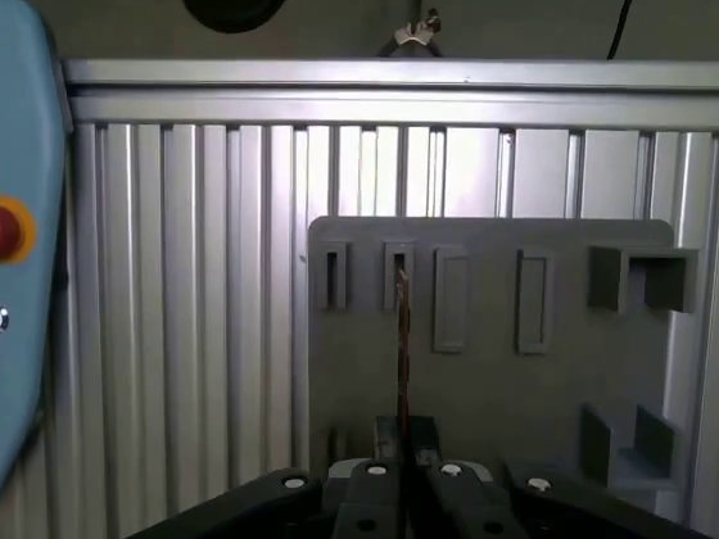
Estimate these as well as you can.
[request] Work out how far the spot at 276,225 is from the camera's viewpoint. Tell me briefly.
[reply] The depth at the spot at 276,225 is 302 millimetres.
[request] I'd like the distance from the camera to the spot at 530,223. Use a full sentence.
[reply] The spot at 530,223 appears at a camera distance of 287 millimetres.
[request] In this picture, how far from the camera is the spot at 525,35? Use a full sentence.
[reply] The estimated depth of the spot at 525,35 from the camera is 1043 millimetres.
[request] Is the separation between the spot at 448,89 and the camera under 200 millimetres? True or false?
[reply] false
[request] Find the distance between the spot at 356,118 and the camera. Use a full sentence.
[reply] Measured from the camera, the spot at 356,118 is 293 millimetres away.
